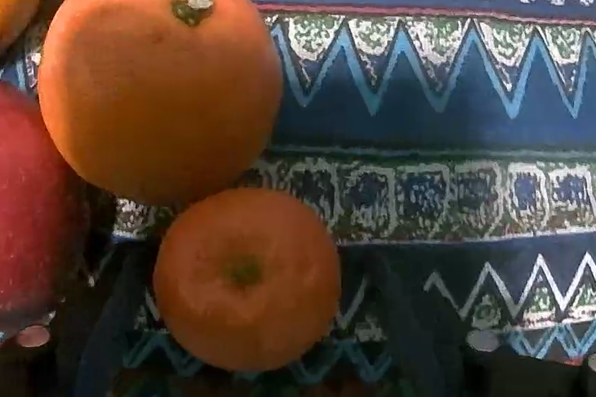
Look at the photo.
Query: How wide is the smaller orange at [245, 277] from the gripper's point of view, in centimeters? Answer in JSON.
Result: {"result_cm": 4.2}
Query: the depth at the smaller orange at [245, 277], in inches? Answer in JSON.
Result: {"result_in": 3.5}
